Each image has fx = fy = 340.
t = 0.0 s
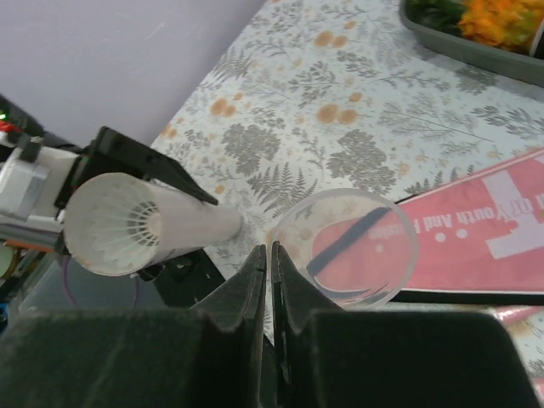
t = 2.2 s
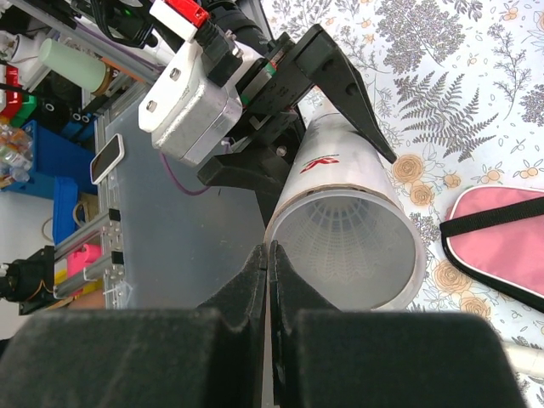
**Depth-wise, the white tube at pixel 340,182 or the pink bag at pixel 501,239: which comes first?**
The white tube.

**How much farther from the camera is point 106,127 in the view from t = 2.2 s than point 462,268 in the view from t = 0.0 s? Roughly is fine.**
21 inches.

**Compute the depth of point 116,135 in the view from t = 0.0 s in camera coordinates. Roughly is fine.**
11 inches.

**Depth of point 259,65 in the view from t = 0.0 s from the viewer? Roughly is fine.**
29 inches.

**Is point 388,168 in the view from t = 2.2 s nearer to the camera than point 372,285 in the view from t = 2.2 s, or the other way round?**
Point 372,285 in the view from t = 2.2 s.

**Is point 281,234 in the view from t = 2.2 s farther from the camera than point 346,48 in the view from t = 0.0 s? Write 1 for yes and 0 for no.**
0

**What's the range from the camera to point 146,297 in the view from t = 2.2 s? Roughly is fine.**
27 inches.

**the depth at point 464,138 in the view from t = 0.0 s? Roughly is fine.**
18 inches.

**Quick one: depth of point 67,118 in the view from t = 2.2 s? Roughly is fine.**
92 inches.

